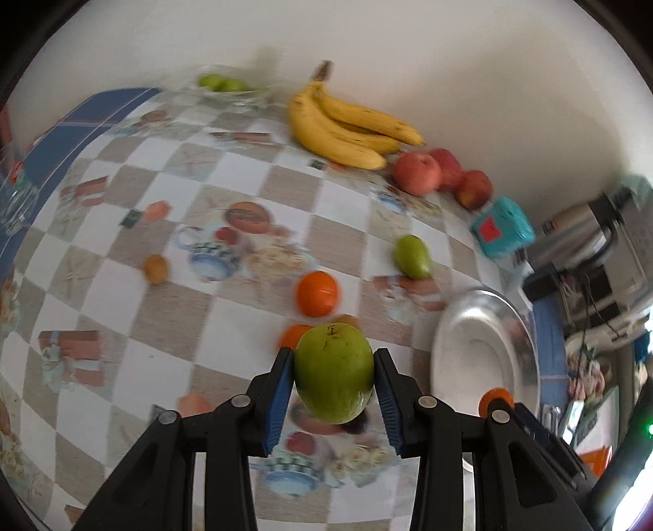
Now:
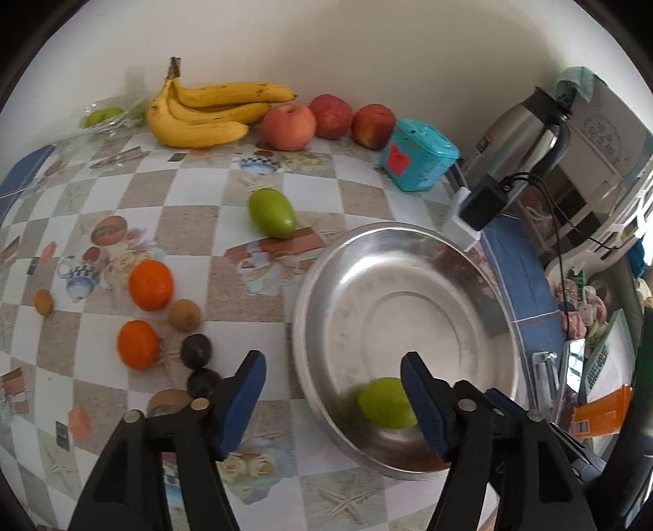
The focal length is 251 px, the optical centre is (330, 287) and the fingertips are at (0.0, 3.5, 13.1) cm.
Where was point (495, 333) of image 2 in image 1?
[528, 384]
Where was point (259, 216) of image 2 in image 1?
[405, 257]
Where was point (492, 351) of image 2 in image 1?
[523, 395]
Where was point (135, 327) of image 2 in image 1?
[312, 334]
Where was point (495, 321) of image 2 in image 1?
[530, 375]
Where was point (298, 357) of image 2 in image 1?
[433, 379]
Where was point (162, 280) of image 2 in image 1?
[332, 293]
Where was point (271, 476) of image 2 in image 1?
[382, 464]
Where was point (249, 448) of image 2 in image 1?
[374, 442]
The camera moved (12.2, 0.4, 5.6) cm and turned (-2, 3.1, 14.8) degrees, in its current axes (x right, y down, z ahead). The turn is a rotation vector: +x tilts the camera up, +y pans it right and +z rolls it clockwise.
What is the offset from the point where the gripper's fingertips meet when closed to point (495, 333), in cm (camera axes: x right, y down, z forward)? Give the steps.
Same point in image 1: (528, 384)
Lens distortion: too large to triangulate
Depth ≈ 23.5 cm
Right of the camera ≈ 18.5 cm
Down from the camera ≈ 5.1 cm
From the fingertips = (right, down, depth) - fingertips = (18.5, 5.1, 23.5) - (0.0, 3.5, 13.1) = (18.5, 1.6, 10.4) cm
Between the fingers? no
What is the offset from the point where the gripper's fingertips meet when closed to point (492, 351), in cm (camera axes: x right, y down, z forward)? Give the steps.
Same point in image 1: (523, 395)
Lens distortion: too large to triangulate
Depth ≈ 23.1 cm
Right of the camera ≈ 18.1 cm
Down from the camera ≈ 7.1 cm
From the fingertips = (right, down, depth) - fingertips = (18.1, 7.1, 23.1) - (0.0, 3.5, 13.1) = (18.1, 3.6, 10.0) cm
Between the fingers? no
